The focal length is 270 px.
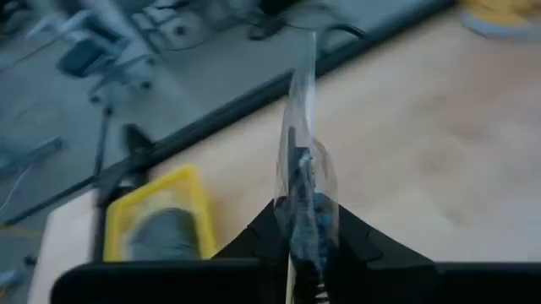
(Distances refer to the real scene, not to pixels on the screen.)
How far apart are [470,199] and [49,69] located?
13.300 feet

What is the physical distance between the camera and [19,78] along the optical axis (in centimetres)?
304.3

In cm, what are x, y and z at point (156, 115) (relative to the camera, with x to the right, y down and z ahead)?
(-83.7, -29.0, 197.0)

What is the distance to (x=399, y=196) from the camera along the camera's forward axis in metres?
0.271

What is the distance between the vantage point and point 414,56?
1.182 feet

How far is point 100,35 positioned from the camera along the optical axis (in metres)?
2.206

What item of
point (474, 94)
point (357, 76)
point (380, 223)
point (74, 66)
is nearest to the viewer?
point (380, 223)

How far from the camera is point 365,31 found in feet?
1.324

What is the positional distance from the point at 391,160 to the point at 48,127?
3.094 m

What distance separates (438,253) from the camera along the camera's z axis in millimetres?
232

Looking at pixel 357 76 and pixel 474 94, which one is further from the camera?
pixel 357 76

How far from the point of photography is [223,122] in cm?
41.6

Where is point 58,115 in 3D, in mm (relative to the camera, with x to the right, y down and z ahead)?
(-2004, -377, 2536)

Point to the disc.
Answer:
(303,190)

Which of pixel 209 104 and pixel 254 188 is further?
pixel 209 104

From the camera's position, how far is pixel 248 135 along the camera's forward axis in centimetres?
39.5

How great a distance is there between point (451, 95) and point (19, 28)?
12.975 feet

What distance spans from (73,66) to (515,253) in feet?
8.912
